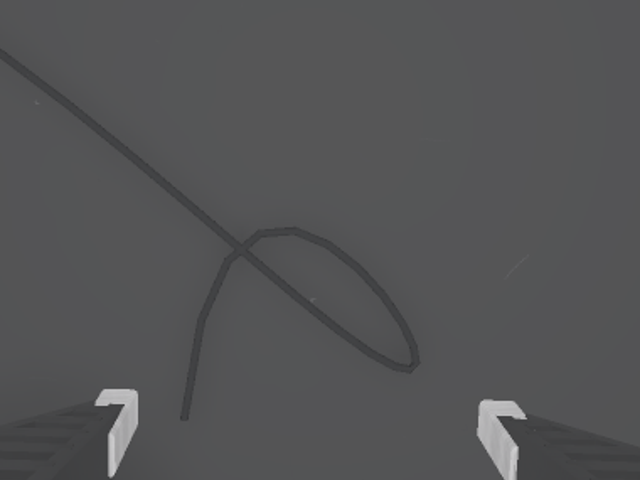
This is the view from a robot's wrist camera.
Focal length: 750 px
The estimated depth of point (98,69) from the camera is 26.5 cm.
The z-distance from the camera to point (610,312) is 28.1 cm.
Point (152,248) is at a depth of 27.5 cm.
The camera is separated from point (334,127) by 27.0 cm.
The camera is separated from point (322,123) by 26.9 cm.
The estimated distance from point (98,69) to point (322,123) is 8.3 cm.
